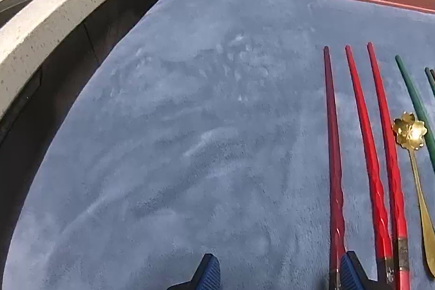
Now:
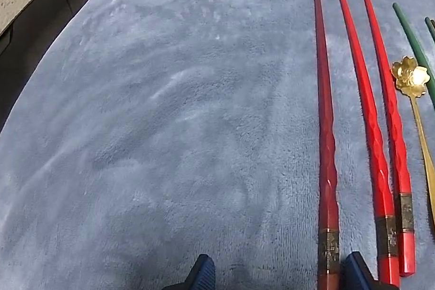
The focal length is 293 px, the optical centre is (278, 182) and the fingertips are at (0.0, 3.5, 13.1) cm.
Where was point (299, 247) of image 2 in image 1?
[313, 285]
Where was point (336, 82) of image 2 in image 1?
[344, 140]
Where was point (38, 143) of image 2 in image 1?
[78, 189]
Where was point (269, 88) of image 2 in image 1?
[286, 148]
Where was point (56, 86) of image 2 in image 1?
[91, 136]
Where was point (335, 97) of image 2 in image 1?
[344, 153]
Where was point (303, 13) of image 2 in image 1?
[314, 72]
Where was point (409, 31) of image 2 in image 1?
[410, 83]
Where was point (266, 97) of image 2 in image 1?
[284, 156]
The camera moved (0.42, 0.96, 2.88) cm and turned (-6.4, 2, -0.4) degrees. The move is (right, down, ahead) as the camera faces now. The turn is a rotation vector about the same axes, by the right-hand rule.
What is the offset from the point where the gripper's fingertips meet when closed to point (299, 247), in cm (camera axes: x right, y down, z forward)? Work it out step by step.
In image 1: (313, 285)
Lens distortion: small
With the camera's turn undone = (313, 285) rotated by (6.4, -2, 0.4) degrees = (301, 249)
Parallax in x = 301 - 299 = 2 px, too small to triangulate
Depth ≈ 12.7 cm
Right of the camera = (x - centre x) * depth / focal length = (299 - 278) * 12.7 / 293 = 0.9 cm
Down from the camera = (y - centre y) * depth / focal length = (247 - 182) * 12.7 / 293 = 2.8 cm
From the fingertips = (right, down, depth) - fingertips = (0.9, 2.8, 12.7) - (0.0, 3.5, 13.1) = (0.9, -0.7, -0.4) cm
Between the fingers? yes
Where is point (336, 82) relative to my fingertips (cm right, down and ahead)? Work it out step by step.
In image 1: (344, 140)
Lens distortion: too large to triangulate
Depth ≈ 16.8 cm
Right of the camera ≈ 3.5 cm
Down from the camera ≈ -6.0 cm
From the fingertips = (right, down, depth) - fingertips = (3.5, -6.0, 16.8) - (0.0, 3.5, 13.1) = (3.5, -9.5, 3.7) cm
Between the fingers? no
